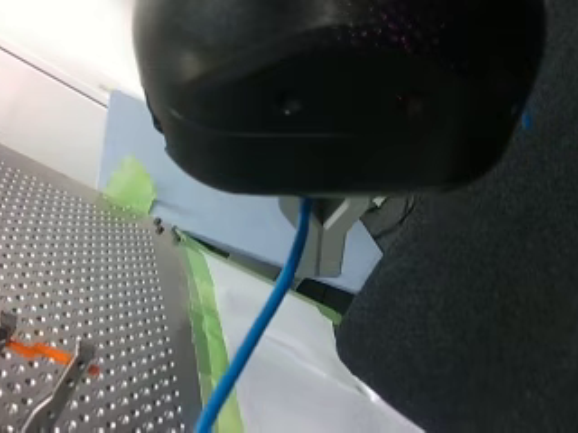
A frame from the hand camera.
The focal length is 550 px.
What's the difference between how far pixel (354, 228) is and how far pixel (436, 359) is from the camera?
Around 528 millimeters

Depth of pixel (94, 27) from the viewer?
Around 1171 millimeters

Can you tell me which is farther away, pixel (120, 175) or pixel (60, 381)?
Pixel (120, 175)

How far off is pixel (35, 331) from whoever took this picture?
Around 429 millimeters

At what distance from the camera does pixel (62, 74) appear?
Around 1156 millimeters

